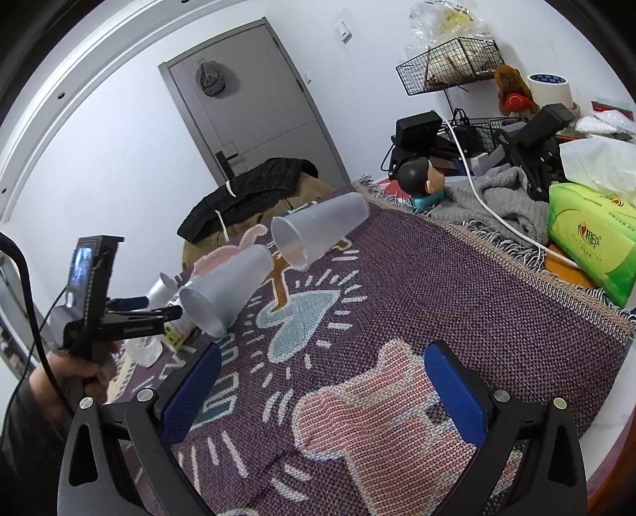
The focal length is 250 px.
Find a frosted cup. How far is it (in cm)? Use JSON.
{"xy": [303, 235], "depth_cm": 31.2}
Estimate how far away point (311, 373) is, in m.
0.200
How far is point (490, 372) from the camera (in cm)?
12.9
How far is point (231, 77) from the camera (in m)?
1.232
